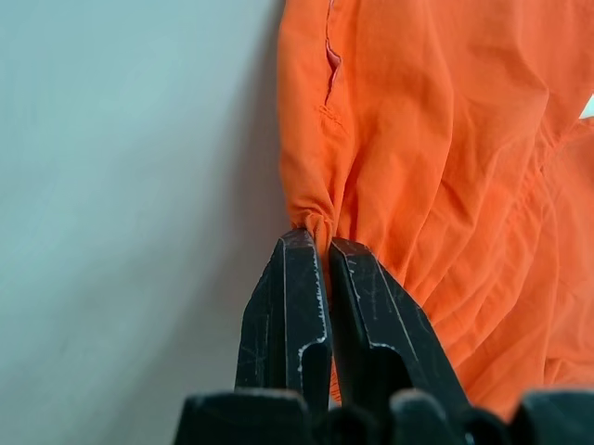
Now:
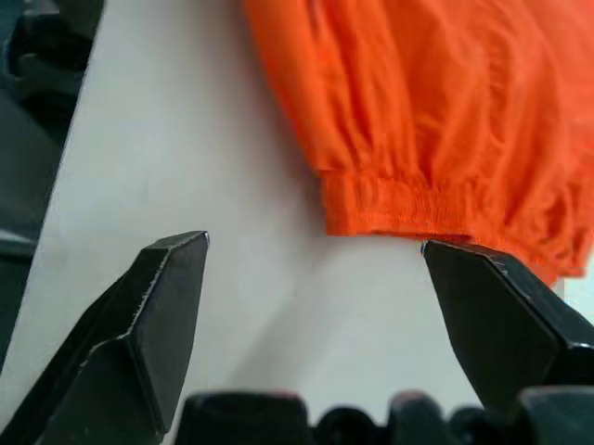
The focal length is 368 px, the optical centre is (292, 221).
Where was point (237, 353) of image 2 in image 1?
out of view
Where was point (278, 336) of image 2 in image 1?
out of view
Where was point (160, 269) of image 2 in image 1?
on the gripper
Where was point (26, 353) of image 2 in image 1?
out of view
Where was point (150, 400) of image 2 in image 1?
on the gripper
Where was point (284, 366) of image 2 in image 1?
out of view
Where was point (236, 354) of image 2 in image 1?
out of view
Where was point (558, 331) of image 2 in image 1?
on the gripper
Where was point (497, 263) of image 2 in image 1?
on the gripper
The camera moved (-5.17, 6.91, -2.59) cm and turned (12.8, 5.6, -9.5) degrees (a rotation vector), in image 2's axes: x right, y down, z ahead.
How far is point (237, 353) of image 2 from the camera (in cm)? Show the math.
Same point in image 1: out of view, so can't triangulate
Depth by eye ~ 13.2 cm
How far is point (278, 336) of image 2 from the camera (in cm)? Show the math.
Same point in image 1: out of view, so can't triangulate
Depth by eye ~ 14.2 cm
